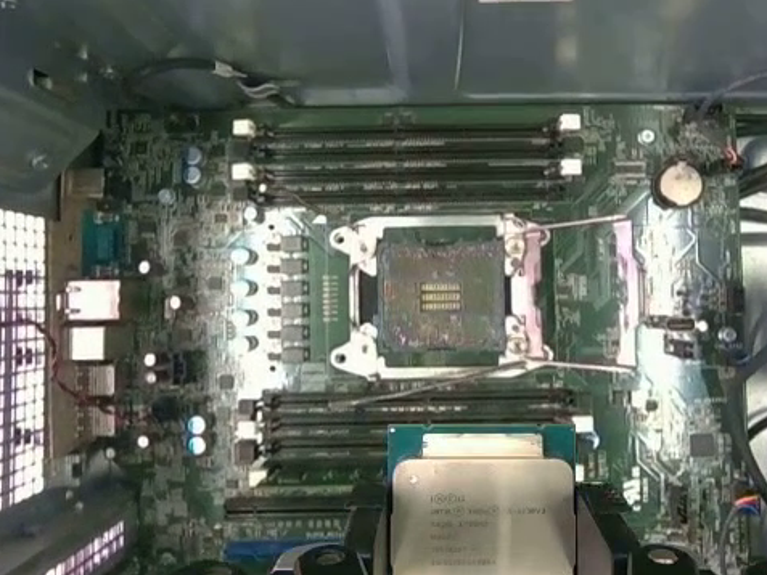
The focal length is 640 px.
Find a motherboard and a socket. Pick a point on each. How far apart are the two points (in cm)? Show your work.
Motherboard: at (663, 352), depth ≈ 30.0 cm
Socket: at (439, 297), depth ≈ 29.7 cm
Gap in the image plane ≈ 10.9 cm
Depth gap = 30.0 - 29.7 = 0.3 cm
Straight-line distance = √(gap in the image plane² + depth gap²) = √(10.9² + 0.3²) = 10.9 cm
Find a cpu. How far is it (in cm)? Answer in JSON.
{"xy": [484, 537], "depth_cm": 14.4}
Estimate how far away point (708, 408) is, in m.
0.30
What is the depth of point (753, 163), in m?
0.32
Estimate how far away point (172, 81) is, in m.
0.27
